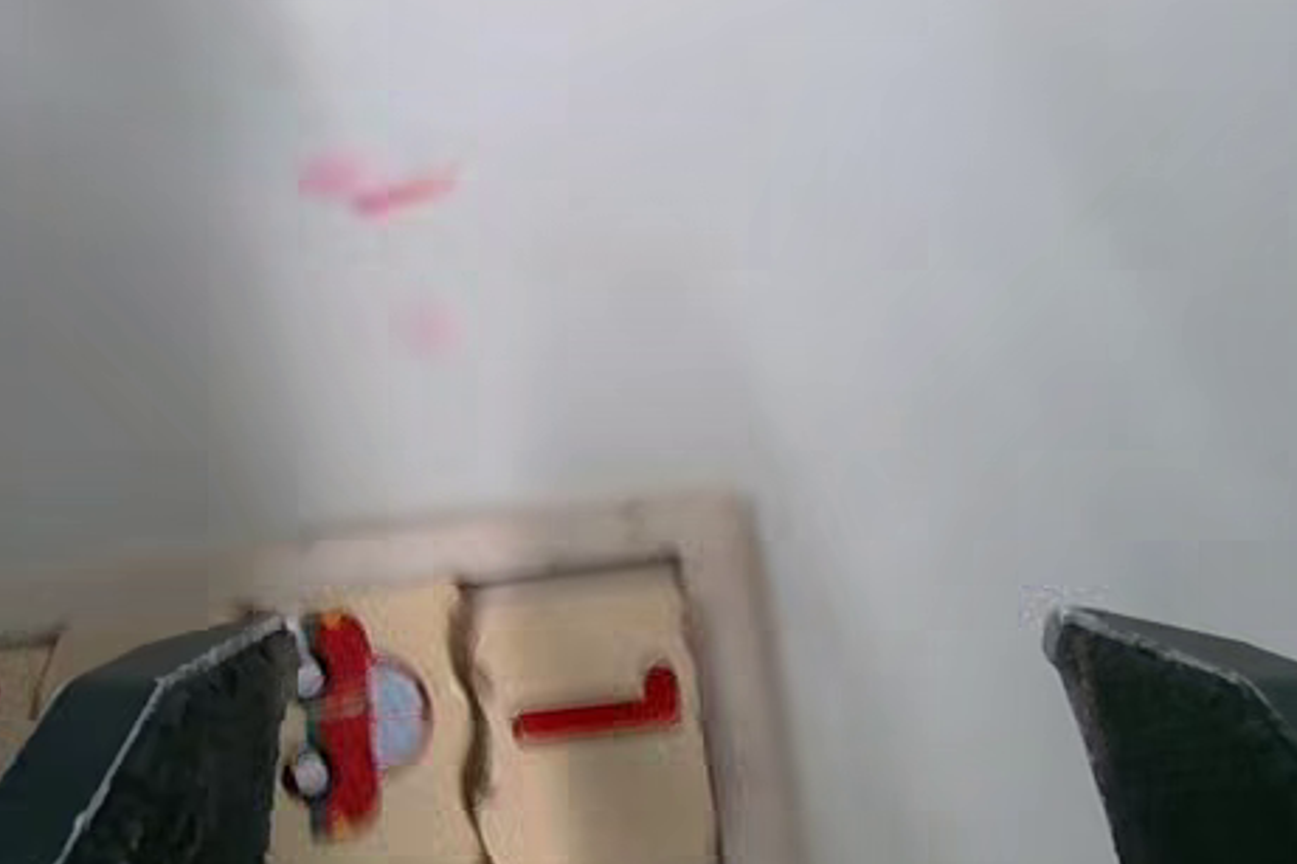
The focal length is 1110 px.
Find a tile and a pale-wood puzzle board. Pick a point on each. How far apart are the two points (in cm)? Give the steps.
Tile: pixel (597, 795), depth: about 13.6 cm
Pale-wood puzzle board: pixel (696, 536), depth: about 14.6 cm
Difference across the image: about 3.5 cm
Depth difference = 14.6 - 13.6 = 1.0 cm
Distance = sqrt(difference across the image^2 + depth difference^2) = sqrt(3.5^2 + 1.0^2) = 3.6 cm
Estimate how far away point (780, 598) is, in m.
0.144
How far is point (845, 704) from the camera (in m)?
0.139
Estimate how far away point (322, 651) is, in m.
0.143
